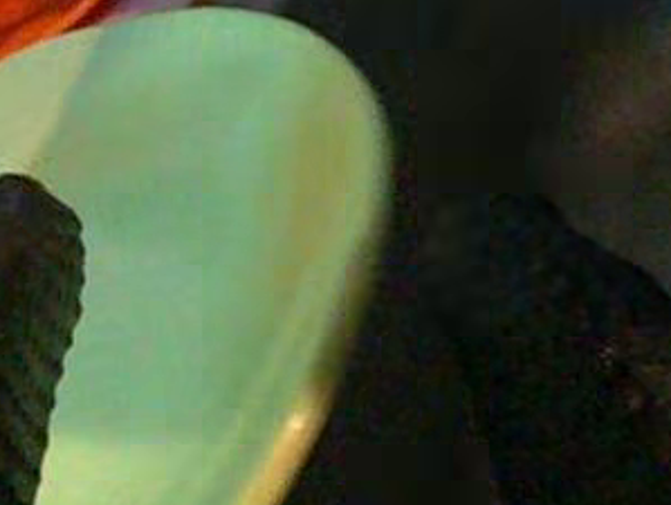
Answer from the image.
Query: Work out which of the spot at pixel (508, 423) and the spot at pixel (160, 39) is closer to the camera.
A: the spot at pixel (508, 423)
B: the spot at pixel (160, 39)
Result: A
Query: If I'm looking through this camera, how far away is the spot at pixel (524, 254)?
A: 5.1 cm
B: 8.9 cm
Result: B
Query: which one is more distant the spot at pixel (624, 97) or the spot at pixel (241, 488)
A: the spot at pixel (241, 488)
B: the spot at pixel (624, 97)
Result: B
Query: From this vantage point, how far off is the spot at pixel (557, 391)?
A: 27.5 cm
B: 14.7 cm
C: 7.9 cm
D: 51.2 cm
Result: C
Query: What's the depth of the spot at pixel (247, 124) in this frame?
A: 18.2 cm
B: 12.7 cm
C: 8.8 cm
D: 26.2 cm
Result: A
